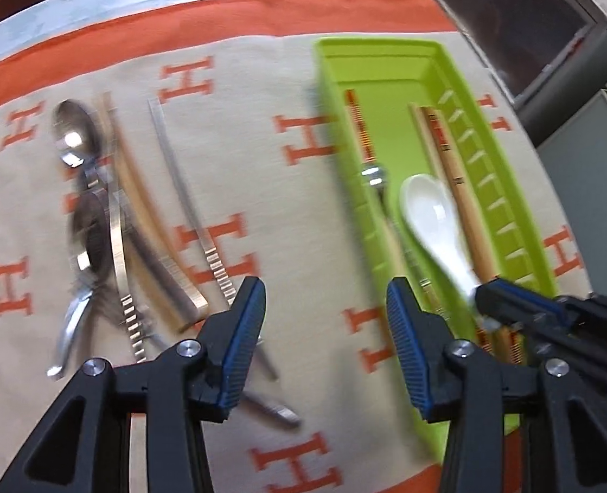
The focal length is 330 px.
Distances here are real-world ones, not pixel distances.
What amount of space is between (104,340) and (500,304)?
0.235 m

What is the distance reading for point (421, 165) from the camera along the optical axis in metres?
0.241

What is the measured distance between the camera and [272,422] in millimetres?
181

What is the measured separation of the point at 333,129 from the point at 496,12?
65.4 centimetres

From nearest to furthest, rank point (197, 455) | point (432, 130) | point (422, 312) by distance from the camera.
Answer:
point (197, 455), point (422, 312), point (432, 130)

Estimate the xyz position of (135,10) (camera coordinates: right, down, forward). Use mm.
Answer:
(-194, -249, 266)

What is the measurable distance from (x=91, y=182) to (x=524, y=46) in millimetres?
761

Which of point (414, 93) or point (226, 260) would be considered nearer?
point (226, 260)

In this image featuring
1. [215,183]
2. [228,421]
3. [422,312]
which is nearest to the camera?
[422,312]

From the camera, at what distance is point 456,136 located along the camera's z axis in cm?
24.1

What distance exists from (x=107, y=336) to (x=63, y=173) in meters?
0.128

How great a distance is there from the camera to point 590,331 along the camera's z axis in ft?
0.417

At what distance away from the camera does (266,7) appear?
0.903 ft

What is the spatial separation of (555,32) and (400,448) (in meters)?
0.703

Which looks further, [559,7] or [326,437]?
[559,7]

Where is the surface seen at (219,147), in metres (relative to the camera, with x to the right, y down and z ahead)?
(-0.061, -0.069, 0.226)

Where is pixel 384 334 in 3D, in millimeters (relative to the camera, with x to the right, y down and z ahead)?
(50, 57, 204)

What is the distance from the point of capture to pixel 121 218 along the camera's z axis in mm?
199

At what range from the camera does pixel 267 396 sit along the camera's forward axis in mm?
186

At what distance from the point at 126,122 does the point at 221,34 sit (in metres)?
0.122

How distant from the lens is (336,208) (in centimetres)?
22.3

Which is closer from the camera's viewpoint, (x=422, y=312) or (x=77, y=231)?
(x=422, y=312)

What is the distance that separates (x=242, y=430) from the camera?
178 millimetres
